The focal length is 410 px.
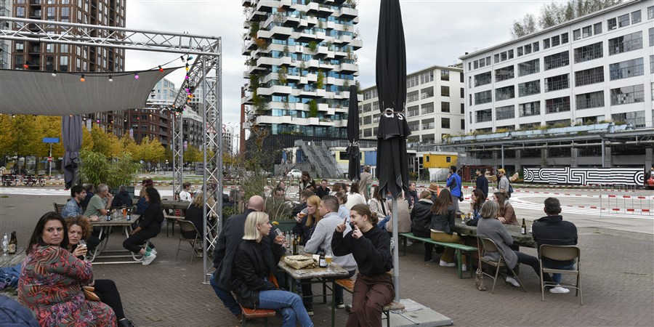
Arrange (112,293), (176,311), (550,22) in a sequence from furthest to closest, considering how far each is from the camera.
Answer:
(550,22) → (176,311) → (112,293)

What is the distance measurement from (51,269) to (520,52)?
6482 cm

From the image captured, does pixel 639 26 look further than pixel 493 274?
Yes

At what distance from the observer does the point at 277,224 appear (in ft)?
27.0

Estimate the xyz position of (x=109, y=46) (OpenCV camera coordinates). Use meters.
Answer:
(-4.18, -2.24, 7.94)

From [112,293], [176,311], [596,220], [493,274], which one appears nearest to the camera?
[112,293]

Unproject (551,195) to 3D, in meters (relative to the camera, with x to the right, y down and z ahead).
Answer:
(14.73, 2.12, 27.09)

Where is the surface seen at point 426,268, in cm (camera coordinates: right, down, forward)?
(205, 217, 855)

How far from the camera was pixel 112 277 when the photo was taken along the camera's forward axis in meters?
7.71

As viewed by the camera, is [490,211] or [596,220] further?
[596,220]

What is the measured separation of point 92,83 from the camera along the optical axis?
1148 cm

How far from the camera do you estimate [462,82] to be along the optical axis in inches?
2972

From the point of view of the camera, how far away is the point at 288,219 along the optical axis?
931cm

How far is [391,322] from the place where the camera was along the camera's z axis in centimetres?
527

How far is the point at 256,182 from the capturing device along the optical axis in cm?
1053

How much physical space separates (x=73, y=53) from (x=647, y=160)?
9107 cm

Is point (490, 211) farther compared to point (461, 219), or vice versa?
point (461, 219)

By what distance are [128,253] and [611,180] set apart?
124 ft

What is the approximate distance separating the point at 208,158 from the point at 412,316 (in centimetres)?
561

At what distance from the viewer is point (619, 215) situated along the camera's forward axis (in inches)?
696

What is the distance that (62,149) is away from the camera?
5059cm

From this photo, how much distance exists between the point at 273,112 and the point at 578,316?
6168cm

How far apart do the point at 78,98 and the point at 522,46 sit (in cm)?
5931
